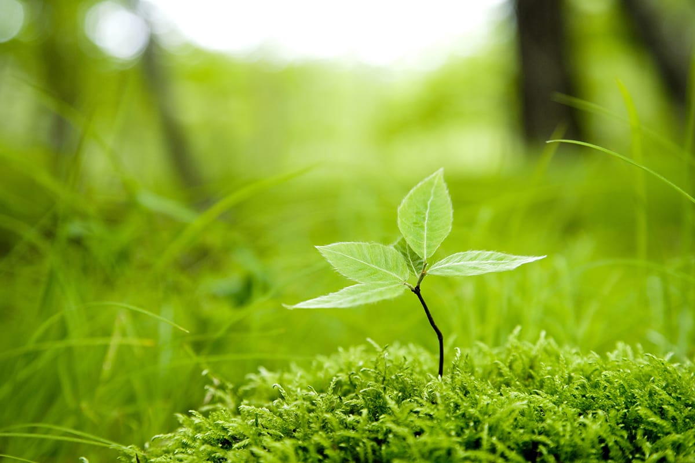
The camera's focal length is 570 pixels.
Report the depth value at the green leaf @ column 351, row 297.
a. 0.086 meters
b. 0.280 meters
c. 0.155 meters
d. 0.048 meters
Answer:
c.
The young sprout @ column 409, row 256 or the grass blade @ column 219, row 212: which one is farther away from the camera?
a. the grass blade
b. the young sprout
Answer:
a.
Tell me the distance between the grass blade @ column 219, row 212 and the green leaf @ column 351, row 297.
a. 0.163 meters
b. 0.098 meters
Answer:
a.
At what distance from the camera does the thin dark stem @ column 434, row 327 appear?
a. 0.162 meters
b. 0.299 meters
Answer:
a.
